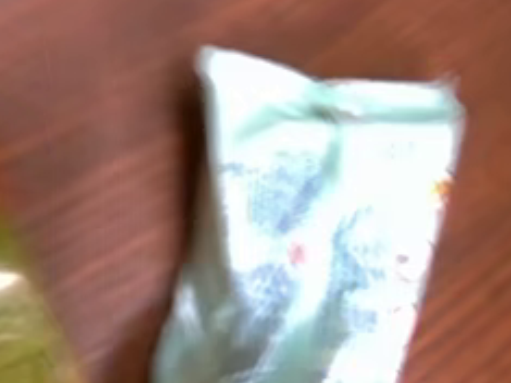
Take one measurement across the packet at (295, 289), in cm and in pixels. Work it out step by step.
Actual size ≈ 6.5 cm
Endpoints: (184, 267), (416, 313)
Apparent size = √((416 - 184)² + (313 - 267)²) = 237 px
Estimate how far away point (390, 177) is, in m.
0.18
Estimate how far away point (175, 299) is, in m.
0.20
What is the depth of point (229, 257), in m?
0.17
